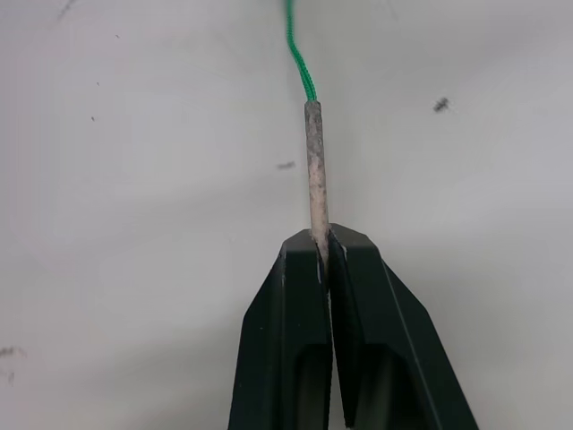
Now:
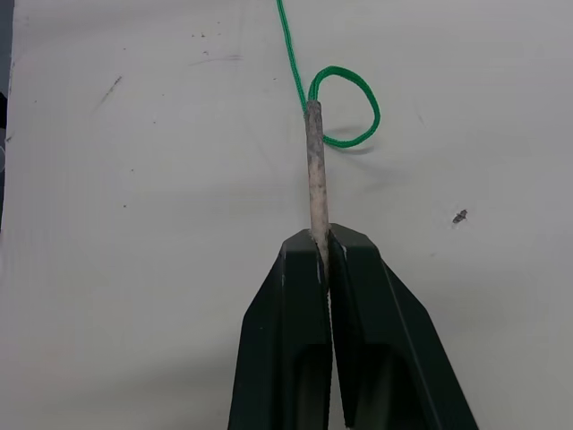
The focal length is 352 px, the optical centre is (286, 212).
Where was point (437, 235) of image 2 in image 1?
[421, 124]
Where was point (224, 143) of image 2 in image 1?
[195, 54]
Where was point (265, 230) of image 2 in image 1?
[244, 132]
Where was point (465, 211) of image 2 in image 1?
[448, 101]
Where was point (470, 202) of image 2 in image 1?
[453, 91]
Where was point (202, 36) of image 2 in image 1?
out of view
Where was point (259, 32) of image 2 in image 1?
out of view
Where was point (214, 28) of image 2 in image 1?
out of view
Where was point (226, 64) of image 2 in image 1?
out of view
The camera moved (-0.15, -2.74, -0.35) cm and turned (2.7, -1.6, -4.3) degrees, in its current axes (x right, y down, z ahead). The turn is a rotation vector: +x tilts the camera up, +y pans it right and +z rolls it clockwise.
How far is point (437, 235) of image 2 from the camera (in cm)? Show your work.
Match in image 1: (421, 124)
Lens distortion: small
Without the rotation = (421, 124) rotated by (-2.7, 1.6, 4.3) degrees = (437, 151)
Shift in y = 151 - 235 = -84 px
Pixels from centre = 151 - 212 = -61 px
Depth = (focal length * move down - pixels from centre * move ahead) / shift = (352 * (-2.74) - (-61) * (-0.35)) / (-84) = (-964.48 - 21.35) / (-84) = -985.83 / (-84) = 11.7 cm
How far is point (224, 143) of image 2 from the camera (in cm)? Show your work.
Match in image 1: (195, 54)
Lens distortion: small
Without the rotation = (195, 54) rotated by (-2.7, 1.6, 4.3) degrees = (218, 69)
Shift in y = 69 - 143 = -74 px
Pixels from centre = 69 - 212 = -143 px
Depth = (focal length * move down - pixels from centre * move ahead) / shift = (352 * (-2.74) - (-143) * (-0.35)) / (-74) = (-964.48 - 50.05) / (-74) = -1014.53 / (-74) = 13.7 cm
